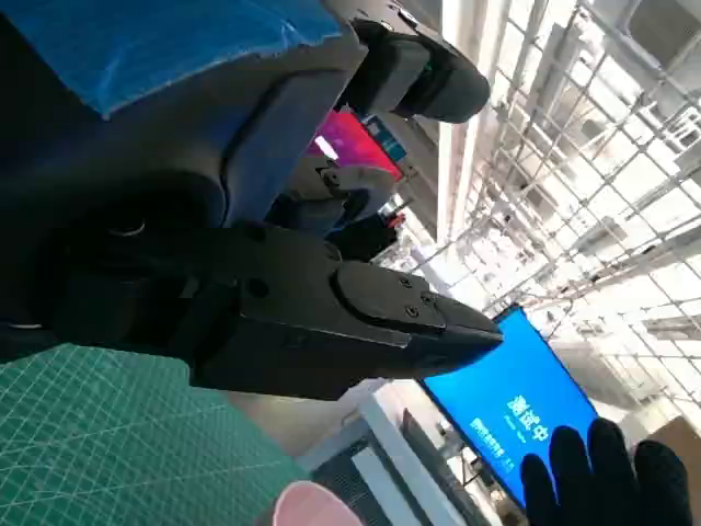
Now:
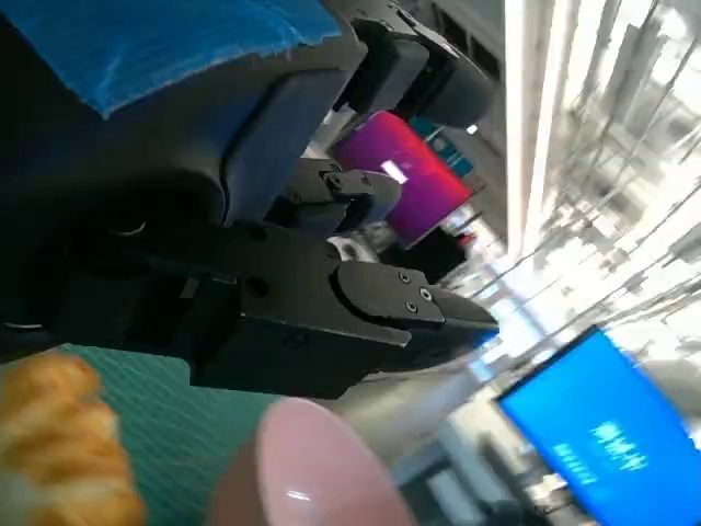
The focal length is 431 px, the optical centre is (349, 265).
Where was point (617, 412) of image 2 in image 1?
[528, 386]
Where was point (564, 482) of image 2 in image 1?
[477, 455]
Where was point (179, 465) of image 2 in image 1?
[48, 448]
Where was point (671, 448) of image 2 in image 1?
[573, 419]
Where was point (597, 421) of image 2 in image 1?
[511, 395]
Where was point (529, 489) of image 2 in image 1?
[447, 463]
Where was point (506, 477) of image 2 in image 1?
[427, 452]
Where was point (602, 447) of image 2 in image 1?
[515, 420]
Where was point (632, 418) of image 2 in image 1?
[541, 392]
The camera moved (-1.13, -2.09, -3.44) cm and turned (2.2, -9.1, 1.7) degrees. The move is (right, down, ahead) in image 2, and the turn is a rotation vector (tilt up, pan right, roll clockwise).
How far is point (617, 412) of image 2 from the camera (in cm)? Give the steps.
Same point in image 1: (528, 386)
Lens distortion: small
Without the rotation = (528, 386) rotated by (-2.2, 9.1, -1.7) degrees = (622, 408)
Parallax in x = 622 - 617 = 5 px, too small to triangulate
Estimated depth ≈ 107.1 cm
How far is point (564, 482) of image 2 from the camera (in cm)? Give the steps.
Same point in image 1: (477, 455)
Lens distortion: small
Without the rotation = (477, 455) rotated by (-2.2, 9.1, -1.7) degrees = (566, 483)
Parallax in x = 566 - 564 = 2 px, too small to triangulate
Estimated depth ≈ 108.5 cm
